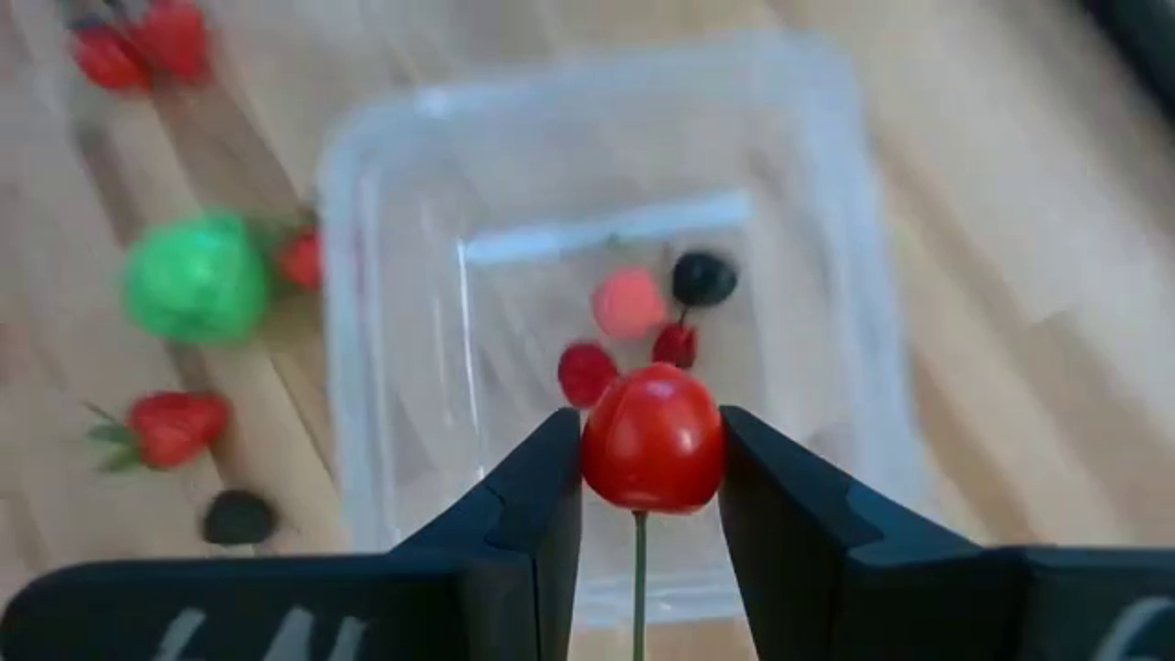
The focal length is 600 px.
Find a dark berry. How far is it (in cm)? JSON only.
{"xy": [704, 272], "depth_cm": 22.7}
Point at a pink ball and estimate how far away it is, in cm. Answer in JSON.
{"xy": [626, 300], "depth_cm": 22.9}
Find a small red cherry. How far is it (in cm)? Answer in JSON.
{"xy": [674, 347], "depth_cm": 22.9}
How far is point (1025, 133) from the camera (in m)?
0.236
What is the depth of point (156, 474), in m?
0.260
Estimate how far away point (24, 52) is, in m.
0.287
